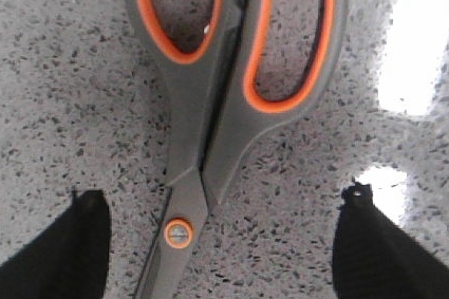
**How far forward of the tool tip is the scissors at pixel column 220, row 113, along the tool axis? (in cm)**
roughly 7.0 cm

